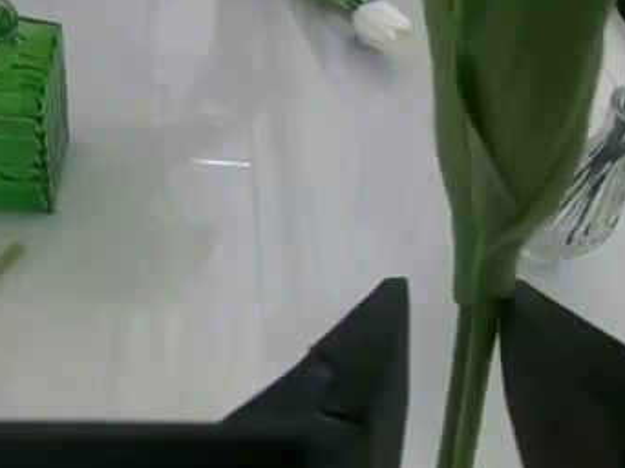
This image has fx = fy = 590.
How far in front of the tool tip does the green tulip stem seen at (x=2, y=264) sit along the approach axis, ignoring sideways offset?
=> About 12.4 cm
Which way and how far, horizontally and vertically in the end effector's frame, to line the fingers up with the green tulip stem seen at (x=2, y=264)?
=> Left by 17.9 cm; down by 5.7 cm
